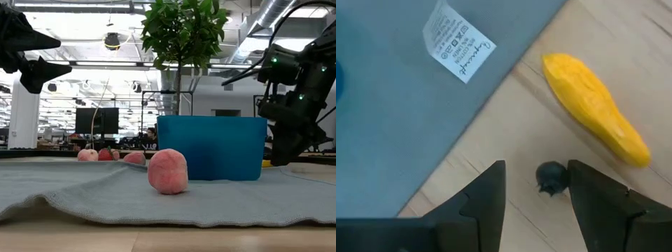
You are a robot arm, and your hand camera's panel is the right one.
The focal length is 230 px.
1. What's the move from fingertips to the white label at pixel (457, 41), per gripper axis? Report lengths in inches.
left: 1.6, up: 2.2 and forward: 1.3
